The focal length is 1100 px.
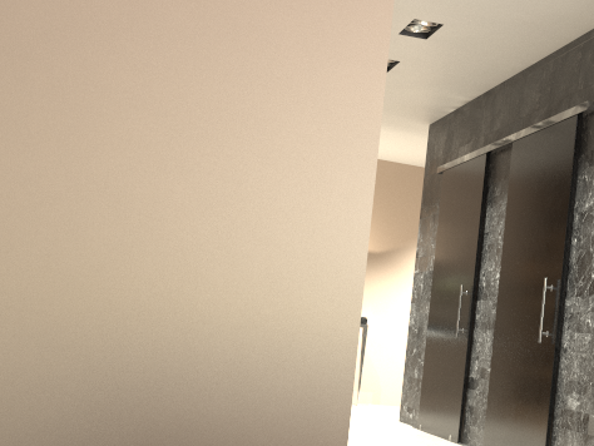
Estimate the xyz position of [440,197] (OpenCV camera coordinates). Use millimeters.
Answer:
(1134, -205, 8674)

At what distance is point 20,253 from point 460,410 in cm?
456

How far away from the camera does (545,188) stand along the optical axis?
6.36 m

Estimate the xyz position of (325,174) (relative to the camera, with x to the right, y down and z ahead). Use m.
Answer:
(0.09, -0.15, 3.56)

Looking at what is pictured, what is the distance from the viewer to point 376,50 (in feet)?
11.9

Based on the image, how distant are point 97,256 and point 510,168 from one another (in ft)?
13.5

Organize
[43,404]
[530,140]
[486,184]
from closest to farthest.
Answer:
[43,404], [530,140], [486,184]

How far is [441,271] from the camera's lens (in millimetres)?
8233

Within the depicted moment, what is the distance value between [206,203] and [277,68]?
1.60 ft

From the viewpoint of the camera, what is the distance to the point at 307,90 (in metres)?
3.58

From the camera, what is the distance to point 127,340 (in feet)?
11.2

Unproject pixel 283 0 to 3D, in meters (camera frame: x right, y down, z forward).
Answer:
(-0.03, -0.70, 3.59)

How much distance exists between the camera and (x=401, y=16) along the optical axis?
6376 mm

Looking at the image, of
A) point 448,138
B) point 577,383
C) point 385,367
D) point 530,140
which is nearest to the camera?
point 577,383

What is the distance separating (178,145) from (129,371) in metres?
0.71

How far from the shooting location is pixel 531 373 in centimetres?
619

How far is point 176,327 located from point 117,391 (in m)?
0.26

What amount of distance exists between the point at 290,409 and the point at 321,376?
142mm

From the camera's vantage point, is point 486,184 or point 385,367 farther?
point 385,367

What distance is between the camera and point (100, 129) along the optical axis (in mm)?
3467

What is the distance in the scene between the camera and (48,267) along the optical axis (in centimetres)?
341

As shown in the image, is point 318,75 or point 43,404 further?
point 318,75
